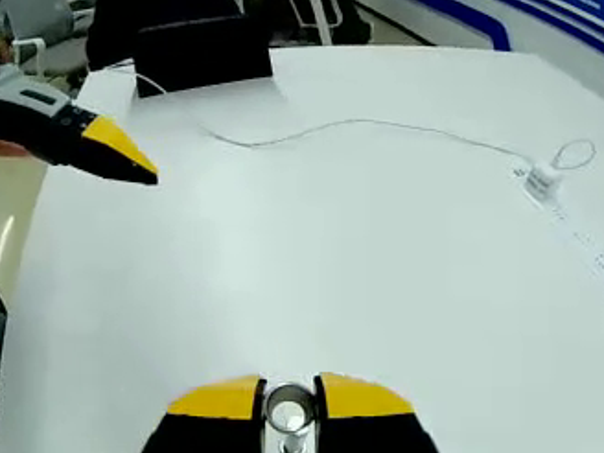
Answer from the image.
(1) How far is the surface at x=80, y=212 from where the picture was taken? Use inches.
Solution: 14
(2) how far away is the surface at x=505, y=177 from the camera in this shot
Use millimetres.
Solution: 449
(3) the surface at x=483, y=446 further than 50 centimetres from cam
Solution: Nope
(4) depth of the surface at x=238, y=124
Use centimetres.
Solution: 50
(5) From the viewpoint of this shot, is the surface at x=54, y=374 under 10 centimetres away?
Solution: Nope
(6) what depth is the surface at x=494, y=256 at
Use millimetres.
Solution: 351
